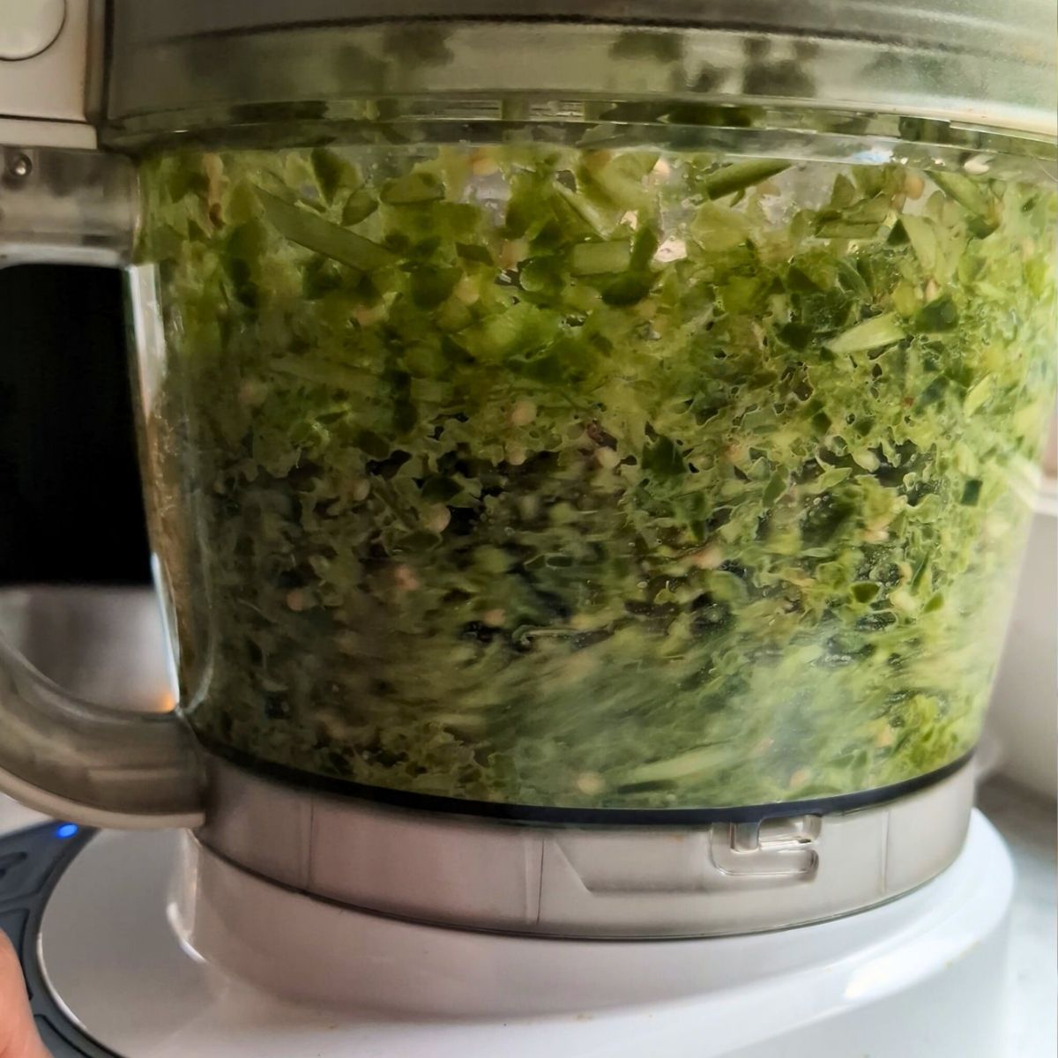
spatial distance the food processor base at (503, 977) to point (1023, 279) (centimetres): 17.2
estimated depth of the black rubber seal at (589, 814) (centimetres): 32.2
the food processor base at (503, 977) depth estimate (centimetres): 32.4
the black rubber seal at (589, 814) ↔ point (562, 800) distance (centimetres): 0.6
distance point (774, 53) to point (823, 145) (centimetres): 2.1
